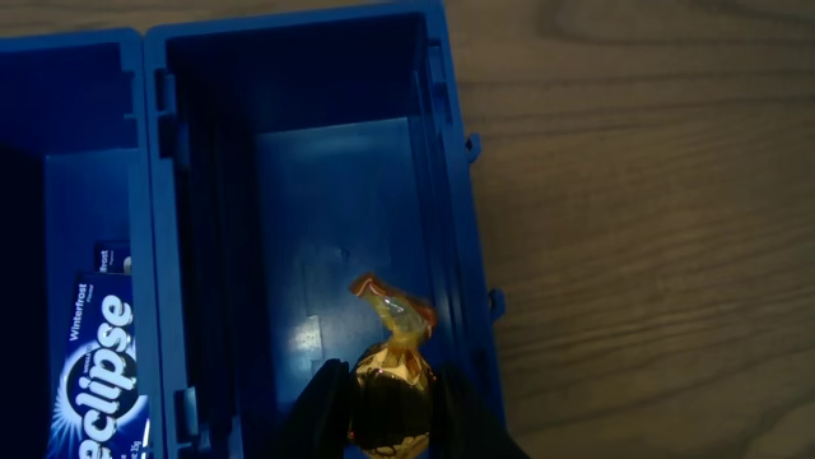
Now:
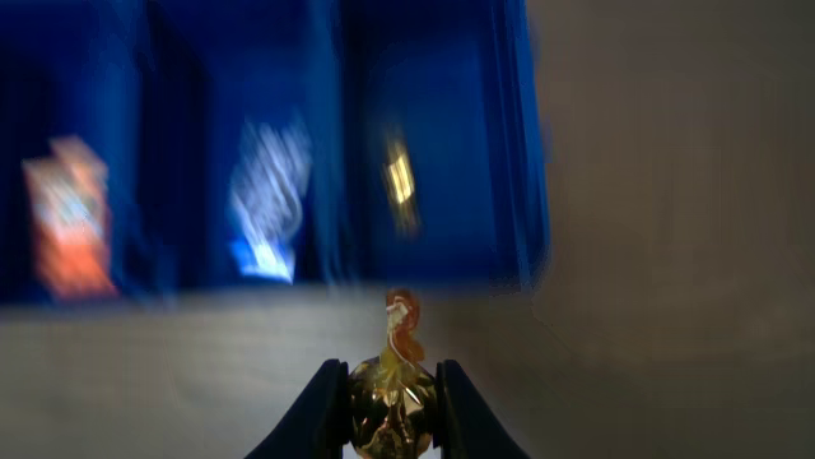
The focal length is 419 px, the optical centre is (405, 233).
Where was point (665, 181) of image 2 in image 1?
[650, 292]
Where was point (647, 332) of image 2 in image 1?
out of view
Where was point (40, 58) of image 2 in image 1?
out of view
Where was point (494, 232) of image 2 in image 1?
hidden
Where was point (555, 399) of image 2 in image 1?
out of view
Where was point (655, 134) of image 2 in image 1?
[634, 232]
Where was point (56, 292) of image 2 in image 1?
out of view
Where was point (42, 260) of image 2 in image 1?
out of view
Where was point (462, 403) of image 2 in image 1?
on the gripper
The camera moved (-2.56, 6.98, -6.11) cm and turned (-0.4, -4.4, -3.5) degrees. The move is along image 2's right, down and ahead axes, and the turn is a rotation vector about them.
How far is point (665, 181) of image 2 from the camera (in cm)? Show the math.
Match in image 1: (650, 292)
Lens distortion: small
Corrected for the turn = (650, 292) rotated by (0.4, 4.4, 3.5) degrees = (691, 308)
Parallax in y = 308 - 181 = 127 px
Pixels from centre = 308 - 233 = 75 px
Depth = (focal length * move down - pixels from centre * move ahead) / parallax = (419 * 6.98 - 75 * (-6.11)) / 127 = (2924.62 - (-458.25)) / 127 = 3382.87 / 127 = 26.6 cm
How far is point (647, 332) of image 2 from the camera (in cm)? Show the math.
Match in image 1: out of view, so can't triangulate
Depth ~ 25.0 cm
